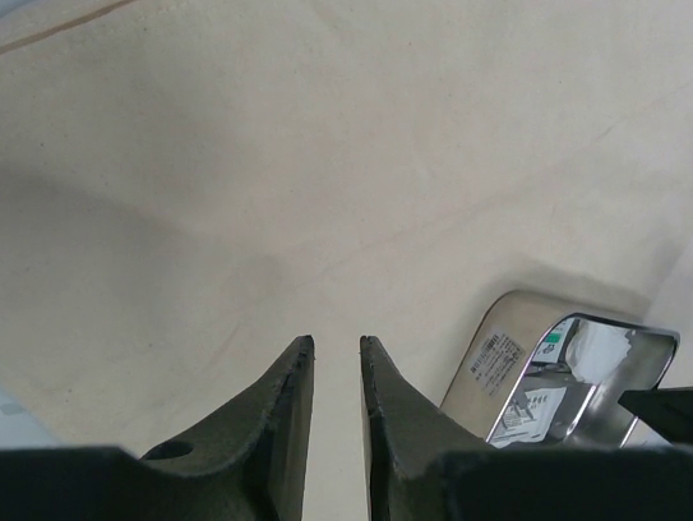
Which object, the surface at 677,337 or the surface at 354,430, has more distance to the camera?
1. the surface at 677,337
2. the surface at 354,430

1

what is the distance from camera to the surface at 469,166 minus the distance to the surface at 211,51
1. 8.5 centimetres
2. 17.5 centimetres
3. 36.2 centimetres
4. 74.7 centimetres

1

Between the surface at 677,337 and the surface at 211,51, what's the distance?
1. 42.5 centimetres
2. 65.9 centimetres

1

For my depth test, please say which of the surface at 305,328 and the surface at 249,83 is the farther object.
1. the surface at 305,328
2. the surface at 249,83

1

